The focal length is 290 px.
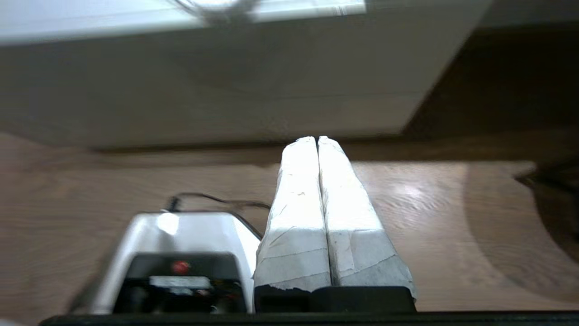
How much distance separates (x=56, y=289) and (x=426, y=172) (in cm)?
122.7

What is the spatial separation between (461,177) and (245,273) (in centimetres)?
70.0

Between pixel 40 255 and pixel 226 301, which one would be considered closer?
pixel 226 301

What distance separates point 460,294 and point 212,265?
0.67 meters

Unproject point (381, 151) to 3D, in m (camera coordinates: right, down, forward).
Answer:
(0.291, -0.039, 0.933)

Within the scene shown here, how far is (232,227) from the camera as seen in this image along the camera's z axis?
26.25 inches

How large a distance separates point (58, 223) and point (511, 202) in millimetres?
1450

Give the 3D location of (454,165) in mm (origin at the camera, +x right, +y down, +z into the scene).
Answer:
(511, 3, 903)

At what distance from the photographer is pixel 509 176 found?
2.889 feet

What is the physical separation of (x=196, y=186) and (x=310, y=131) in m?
0.42

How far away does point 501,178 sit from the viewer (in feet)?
2.89

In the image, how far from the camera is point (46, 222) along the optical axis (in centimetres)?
98.6

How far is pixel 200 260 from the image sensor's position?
2.168 ft

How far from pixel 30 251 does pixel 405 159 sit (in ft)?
4.17

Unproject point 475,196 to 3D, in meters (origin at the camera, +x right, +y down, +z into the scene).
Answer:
(0.557, 0.096, 0.875)

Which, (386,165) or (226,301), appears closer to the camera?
(226,301)

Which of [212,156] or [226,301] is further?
[212,156]

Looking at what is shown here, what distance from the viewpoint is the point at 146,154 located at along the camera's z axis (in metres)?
1.01

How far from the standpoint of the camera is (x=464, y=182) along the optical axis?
0.89 metres

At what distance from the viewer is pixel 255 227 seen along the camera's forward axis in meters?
0.91

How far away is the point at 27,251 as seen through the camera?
971 mm
